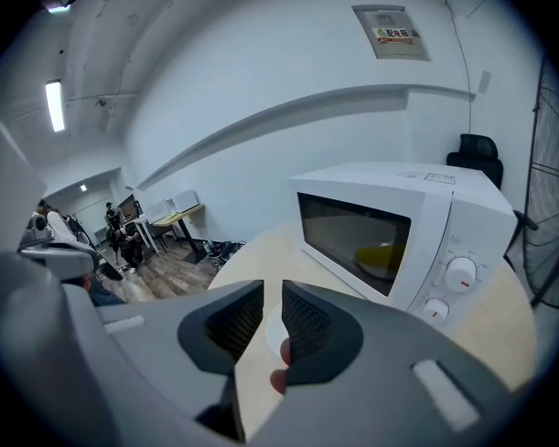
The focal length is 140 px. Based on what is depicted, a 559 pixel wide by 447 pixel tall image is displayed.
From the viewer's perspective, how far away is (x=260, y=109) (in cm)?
87.4

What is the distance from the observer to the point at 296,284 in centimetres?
9.6

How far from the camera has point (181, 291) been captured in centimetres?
133.2

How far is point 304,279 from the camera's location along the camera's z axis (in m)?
0.370

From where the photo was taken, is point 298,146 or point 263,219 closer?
point 298,146

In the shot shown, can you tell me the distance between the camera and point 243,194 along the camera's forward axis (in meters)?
1.486

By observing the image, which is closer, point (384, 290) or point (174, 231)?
point (384, 290)

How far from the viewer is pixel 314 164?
1.092 meters

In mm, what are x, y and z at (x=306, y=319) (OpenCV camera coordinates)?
(18, 61, 78)

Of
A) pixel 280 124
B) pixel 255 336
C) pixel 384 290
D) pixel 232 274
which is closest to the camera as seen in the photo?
pixel 384 290

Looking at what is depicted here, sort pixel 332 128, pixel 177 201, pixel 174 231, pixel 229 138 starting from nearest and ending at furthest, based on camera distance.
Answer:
1. pixel 332 128
2. pixel 229 138
3. pixel 177 201
4. pixel 174 231

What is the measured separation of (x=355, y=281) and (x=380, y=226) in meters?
0.156

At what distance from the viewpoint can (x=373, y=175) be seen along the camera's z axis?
21.1 centimetres

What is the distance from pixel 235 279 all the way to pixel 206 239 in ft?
6.966

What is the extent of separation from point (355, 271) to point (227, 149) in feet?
5.050

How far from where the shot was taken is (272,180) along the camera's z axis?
1295 mm

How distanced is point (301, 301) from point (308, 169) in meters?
1.190

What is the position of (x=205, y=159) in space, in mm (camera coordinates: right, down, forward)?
(-908, -779, 1452)

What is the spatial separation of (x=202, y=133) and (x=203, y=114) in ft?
0.660

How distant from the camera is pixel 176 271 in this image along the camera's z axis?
169.0 cm

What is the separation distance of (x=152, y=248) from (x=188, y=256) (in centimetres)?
163.9

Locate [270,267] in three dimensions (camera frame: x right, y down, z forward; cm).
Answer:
(-3.0, 14.5, 44.3)

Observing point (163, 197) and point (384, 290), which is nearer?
point (384, 290)
